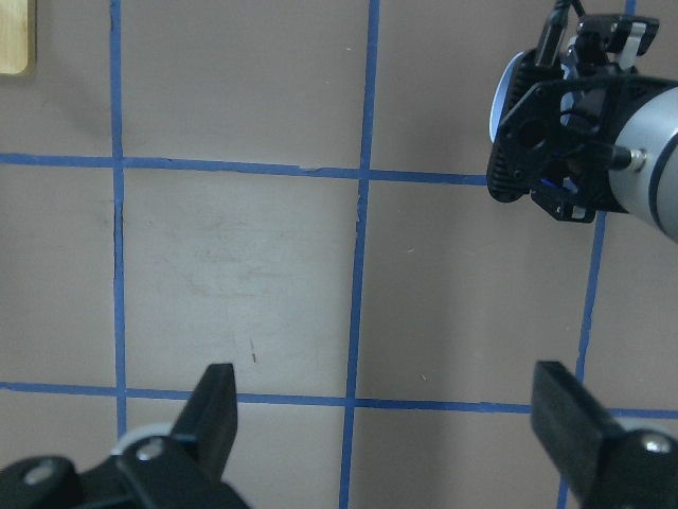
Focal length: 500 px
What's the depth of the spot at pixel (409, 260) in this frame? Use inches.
19.6 in
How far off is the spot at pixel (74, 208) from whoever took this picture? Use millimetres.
484 mm
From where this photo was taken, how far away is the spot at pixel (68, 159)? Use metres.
0.476 m
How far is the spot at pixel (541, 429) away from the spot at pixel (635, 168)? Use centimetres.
16.7 cm
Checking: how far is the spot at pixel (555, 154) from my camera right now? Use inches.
11.5 in
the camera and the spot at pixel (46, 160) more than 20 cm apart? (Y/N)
Y
